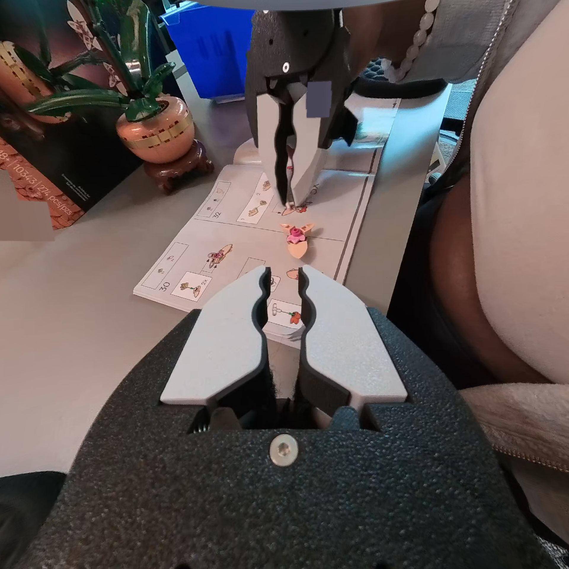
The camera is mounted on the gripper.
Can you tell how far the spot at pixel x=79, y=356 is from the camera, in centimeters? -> 19.1 centimeters
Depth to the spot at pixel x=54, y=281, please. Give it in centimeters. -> 24.6 centimeters
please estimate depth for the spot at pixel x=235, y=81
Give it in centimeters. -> 39.3 centimeters
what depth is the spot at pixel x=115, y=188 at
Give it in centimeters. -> 32.8 centimeters
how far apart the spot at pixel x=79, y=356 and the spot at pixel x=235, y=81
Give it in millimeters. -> 448 millimeters
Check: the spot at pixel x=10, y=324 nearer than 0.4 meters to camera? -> yes
